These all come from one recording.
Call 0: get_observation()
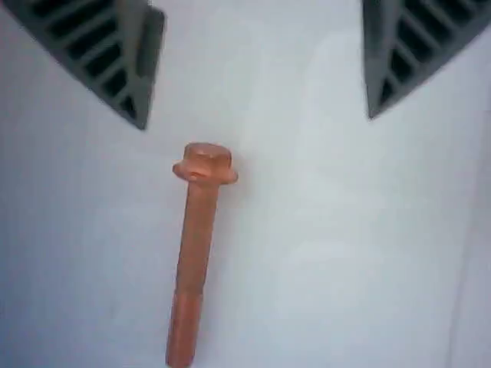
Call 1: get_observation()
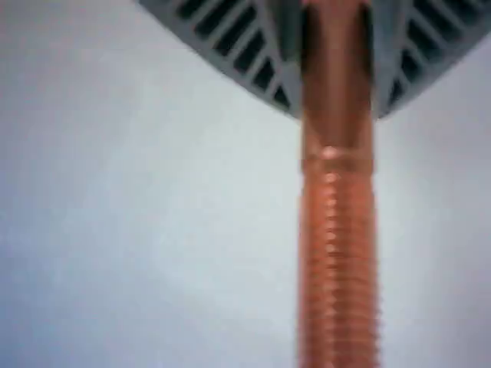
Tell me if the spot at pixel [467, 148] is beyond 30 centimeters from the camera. no
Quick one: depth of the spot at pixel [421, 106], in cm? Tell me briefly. I'd say 17.0 centimeters.
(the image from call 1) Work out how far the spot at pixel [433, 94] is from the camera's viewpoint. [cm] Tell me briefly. Somewhere near 16.8 centimeters.
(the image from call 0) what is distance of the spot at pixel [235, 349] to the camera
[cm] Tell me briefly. Roughly 21.5 centimeters from the viewpoint.
